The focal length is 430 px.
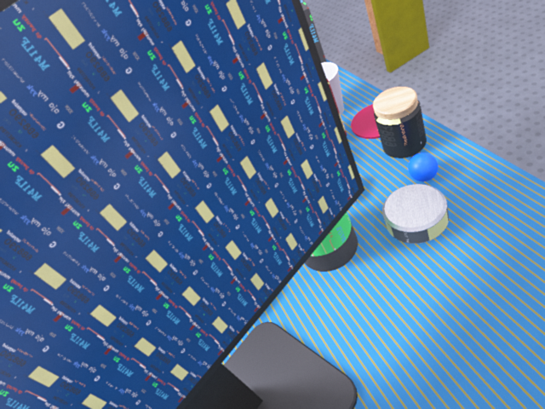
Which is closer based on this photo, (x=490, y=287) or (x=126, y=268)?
(x=126, y=268)

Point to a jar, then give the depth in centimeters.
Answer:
[399,122], 64.0 centimeters

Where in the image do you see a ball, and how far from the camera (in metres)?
(422, 167), 0.619 metres

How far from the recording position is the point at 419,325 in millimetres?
506

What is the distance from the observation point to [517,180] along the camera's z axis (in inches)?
23.13

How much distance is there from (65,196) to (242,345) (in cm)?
37.0

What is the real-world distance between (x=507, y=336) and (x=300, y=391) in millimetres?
238

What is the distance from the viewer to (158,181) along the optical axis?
0.309m

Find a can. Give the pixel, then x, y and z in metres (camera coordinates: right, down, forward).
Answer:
(415, 213), at (0.192, 0.012, 0.572)

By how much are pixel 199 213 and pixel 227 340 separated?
14.5 cm

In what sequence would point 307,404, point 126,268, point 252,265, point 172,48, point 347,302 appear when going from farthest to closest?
point 347,302
point 307,404
point 252,265
point 126,268
point 172,48

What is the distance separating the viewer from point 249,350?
22.03 inches

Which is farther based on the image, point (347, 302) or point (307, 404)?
point (347, 302)

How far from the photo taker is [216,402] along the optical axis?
0.449 m

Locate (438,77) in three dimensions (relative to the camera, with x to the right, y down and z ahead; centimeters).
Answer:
(78.2, -59.7, 201.6)

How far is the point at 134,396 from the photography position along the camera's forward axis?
35.6cm

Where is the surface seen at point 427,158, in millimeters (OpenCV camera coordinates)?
(225, -66, 621)

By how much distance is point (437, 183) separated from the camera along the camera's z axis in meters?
0.636

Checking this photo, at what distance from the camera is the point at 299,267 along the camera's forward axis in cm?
45.9

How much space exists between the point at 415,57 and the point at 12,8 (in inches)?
88.85
